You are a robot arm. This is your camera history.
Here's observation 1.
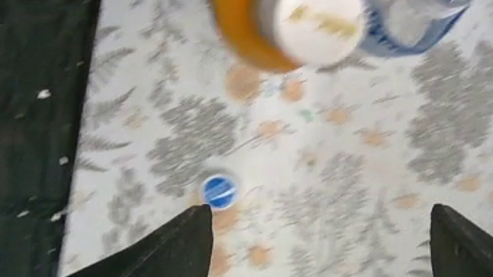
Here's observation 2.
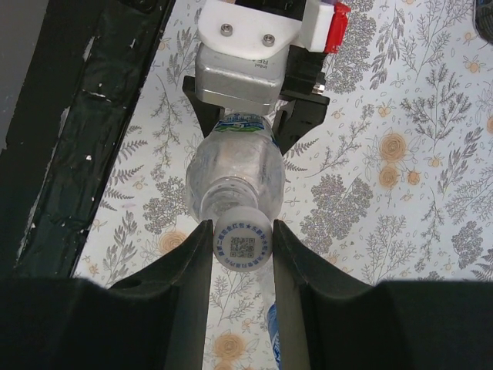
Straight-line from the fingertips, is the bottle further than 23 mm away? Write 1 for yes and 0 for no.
1
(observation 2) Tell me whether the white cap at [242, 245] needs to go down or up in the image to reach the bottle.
up
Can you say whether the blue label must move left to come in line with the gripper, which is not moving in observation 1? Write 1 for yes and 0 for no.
0
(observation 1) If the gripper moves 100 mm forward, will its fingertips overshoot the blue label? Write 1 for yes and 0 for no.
0
